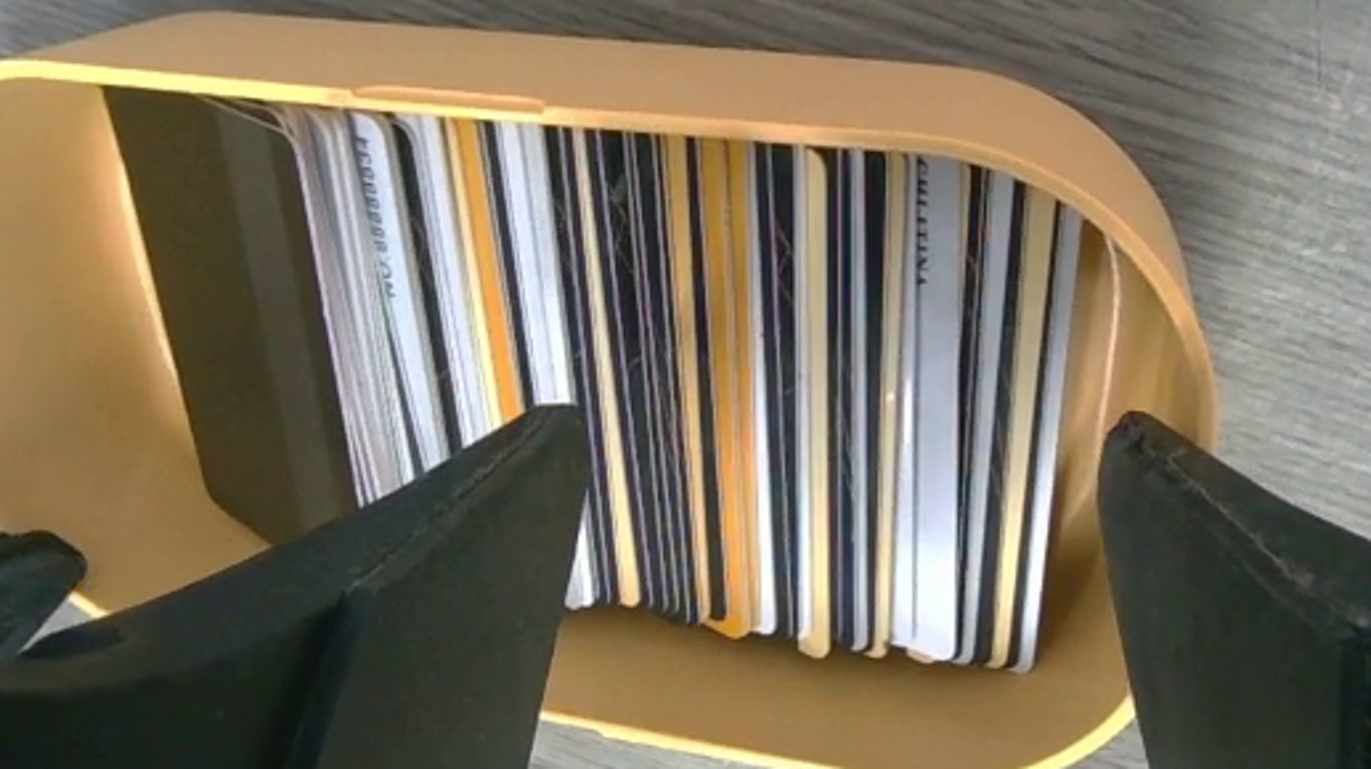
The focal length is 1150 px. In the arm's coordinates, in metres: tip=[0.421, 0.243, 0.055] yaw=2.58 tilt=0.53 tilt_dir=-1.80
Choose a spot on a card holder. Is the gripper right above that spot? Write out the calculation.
Card holder: pixel (54, 330)
Going straight down, the gripper lands at: (852, 392)
Offset right in the image ~ -0.135 m
Offset up in the image ~ -0.002 m
Image right, in the arm's axes = (cos(yaw), sin(yaw)) = (cos(2.58), sin(2.58)) = (-0.846, 0.533)
Image up, in the arm's axes = (-sin(yaw), cos(yaw)) = (-0.533, -0.846)
Move = offset right * image right + offset up * image up = -0.135 * (-0.846, 0.533) + (-0.002) * (-0.533, -0.846) = (0.115, -0.070) m
New position = tip + move = (0.421, 0.243) + (0.115, -0.070) = (0.536, 0.173) m
Distance to move = sqrt(0.115**2 + (-0.070)**2) = 0.135 m
Lined up (within 0.02 m)? 0.135 >= 0.02, so no
